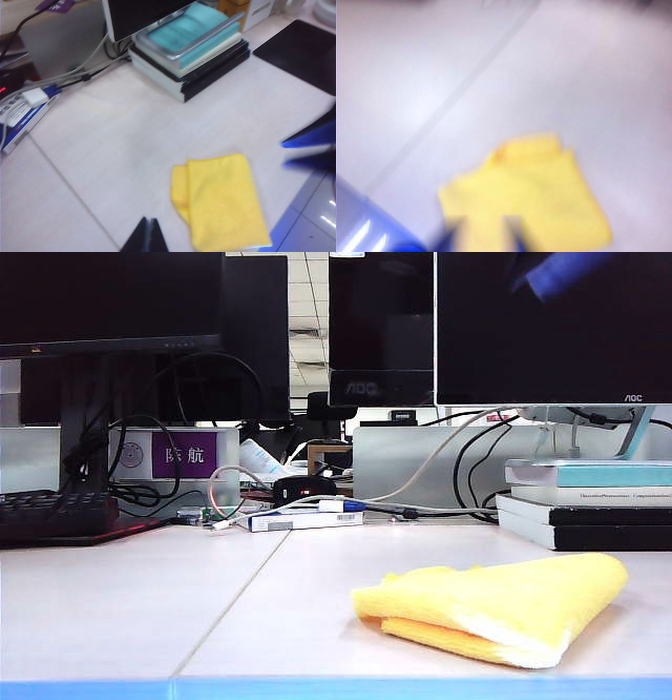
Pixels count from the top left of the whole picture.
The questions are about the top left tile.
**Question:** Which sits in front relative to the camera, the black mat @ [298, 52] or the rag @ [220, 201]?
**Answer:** rag

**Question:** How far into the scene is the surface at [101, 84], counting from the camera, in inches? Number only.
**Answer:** 25.5

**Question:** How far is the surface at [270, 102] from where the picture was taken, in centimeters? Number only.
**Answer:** 62.6

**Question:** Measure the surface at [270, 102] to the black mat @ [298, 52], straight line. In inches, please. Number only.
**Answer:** 10.3

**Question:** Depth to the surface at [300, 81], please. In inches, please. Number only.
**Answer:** 26.9

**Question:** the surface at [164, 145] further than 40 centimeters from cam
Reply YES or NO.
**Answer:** YES.

